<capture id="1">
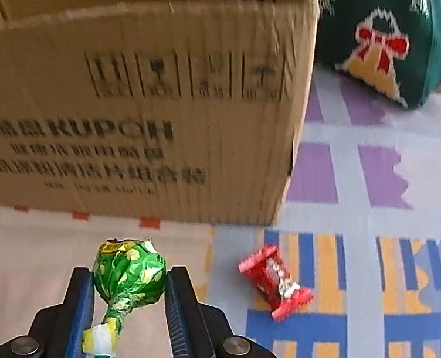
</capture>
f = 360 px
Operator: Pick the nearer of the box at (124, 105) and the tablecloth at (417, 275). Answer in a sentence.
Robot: The box is closest.
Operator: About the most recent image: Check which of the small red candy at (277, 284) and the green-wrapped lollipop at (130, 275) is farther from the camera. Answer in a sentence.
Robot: The small red candy is the more distant one.
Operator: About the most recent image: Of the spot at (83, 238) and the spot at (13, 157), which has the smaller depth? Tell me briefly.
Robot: Going with the spot at (13, 157).
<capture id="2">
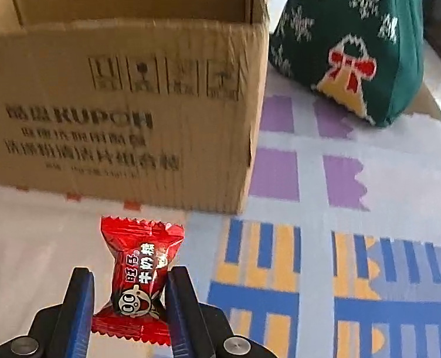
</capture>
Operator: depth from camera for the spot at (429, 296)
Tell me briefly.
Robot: Looks like 23.4 cm.
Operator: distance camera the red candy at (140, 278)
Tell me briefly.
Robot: Close to 11.0 cm.
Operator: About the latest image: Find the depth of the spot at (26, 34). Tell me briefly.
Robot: 16.7 cm, roughly.
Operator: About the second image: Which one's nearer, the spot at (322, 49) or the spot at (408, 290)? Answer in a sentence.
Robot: The spot at (408, 290) is the nearer one.
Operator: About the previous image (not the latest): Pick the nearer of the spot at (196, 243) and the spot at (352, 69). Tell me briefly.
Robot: Looks like the spot at (196, 243).
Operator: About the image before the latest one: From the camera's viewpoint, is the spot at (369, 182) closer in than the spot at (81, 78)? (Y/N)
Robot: N
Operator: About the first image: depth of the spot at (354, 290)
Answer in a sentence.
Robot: It's 20.9 cm away.
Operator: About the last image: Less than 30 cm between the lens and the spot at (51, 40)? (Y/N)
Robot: Y
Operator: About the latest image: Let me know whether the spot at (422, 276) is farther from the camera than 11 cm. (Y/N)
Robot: Y
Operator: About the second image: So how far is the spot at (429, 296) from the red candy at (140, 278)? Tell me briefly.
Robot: ~23.4 cm
